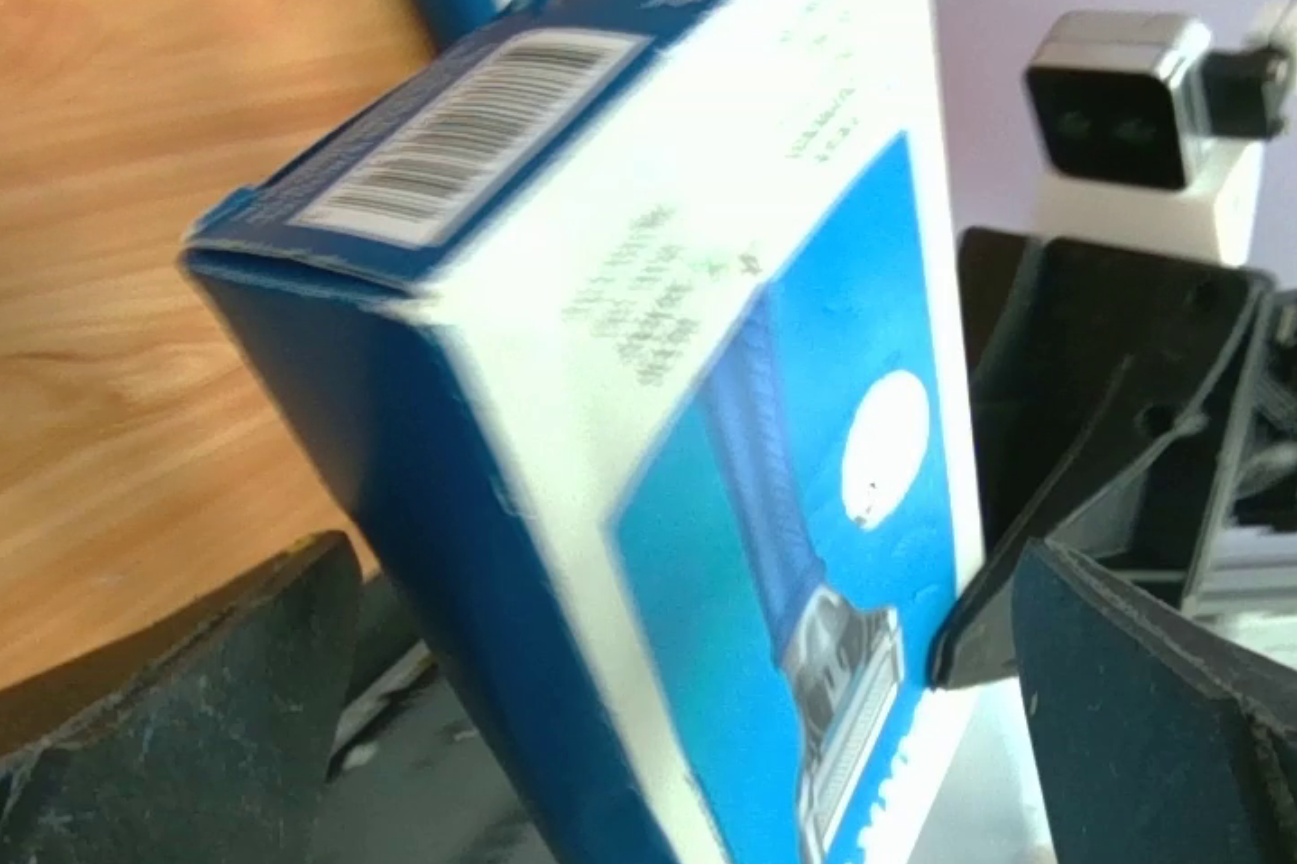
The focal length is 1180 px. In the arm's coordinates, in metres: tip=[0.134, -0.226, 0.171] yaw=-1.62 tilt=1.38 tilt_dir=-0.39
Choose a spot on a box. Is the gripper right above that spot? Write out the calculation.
Box: pixel (583, 291)
Going straight down, the gripper lands at: (687, 566)
Offset right in the image ~ -0.040 m
Offset up in the image ~ 0.020 m
Image right, in the arm's axes = (cos(yaw), sin(yaw)) = (cos(-1.62), sin(-1.62)) = (-0.049, -0.999)
Image up, in the arm's axes = (-sin(yaw), cos(yaw)) = (0.999, -0.049)
Move = offset right * image right + offset up * image up = -0.040 * (-0.049, -0.999) + 0.020 * (0.999, -0.049) = (0.022, 0.039) m
New position = tip + move = (0.134, -0.226) + (0.022, 0.039) = (0.156, -0.187) m
Length of the move = sqrt(0.022**2 + 0.039**2) = 0.045 m
Lined up (within 0.02 m)? 0.045 >= 0.02, so no
